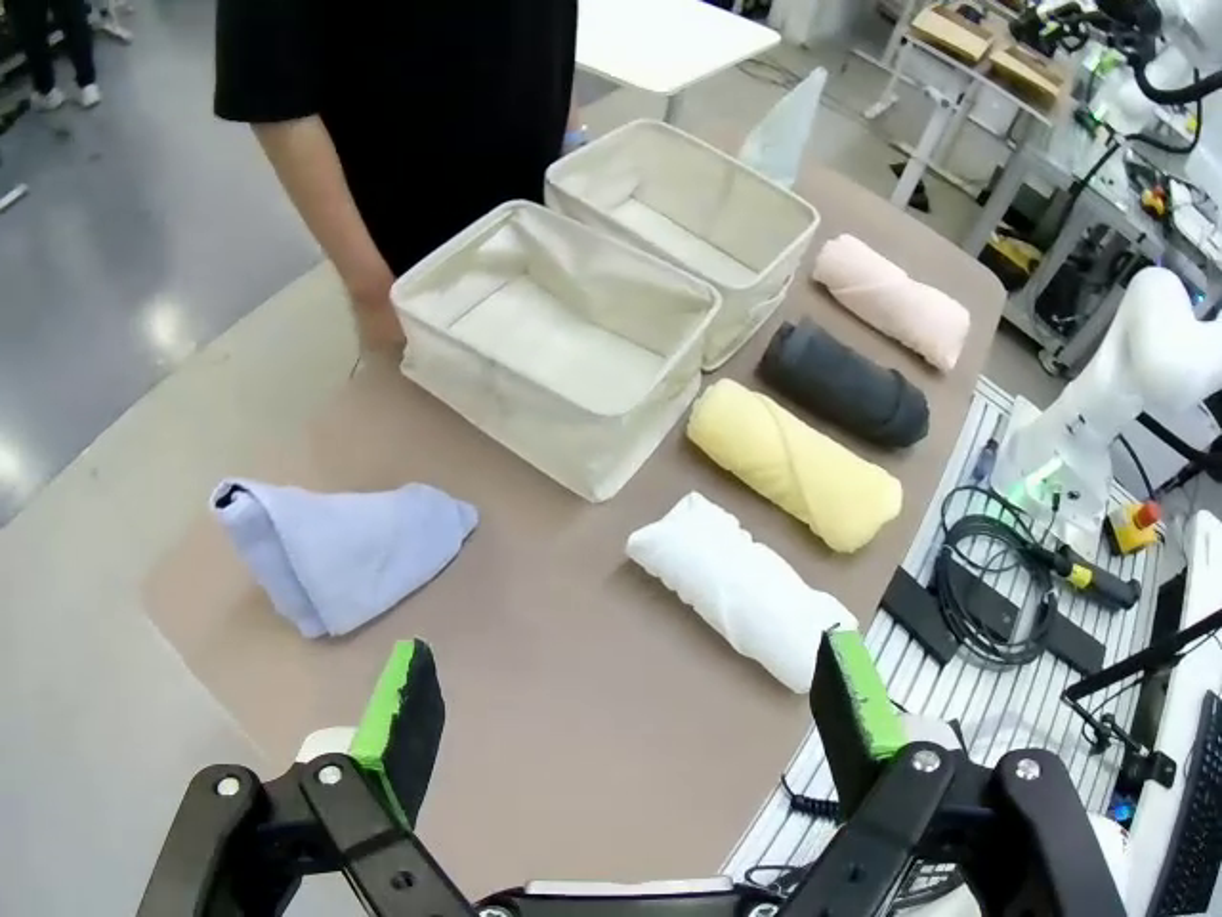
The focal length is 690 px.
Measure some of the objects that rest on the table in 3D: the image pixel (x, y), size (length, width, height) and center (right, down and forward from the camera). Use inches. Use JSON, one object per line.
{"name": "blue folded cloth", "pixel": [329, 564], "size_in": [7.7, 3.3, 7.5], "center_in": [-7.7, 2.5, 21.1]}
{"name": "white rolled towel", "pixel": [743, 589], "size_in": [8.1, 3.3, 2.9], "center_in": [4.5, 5.0, 24.5]}

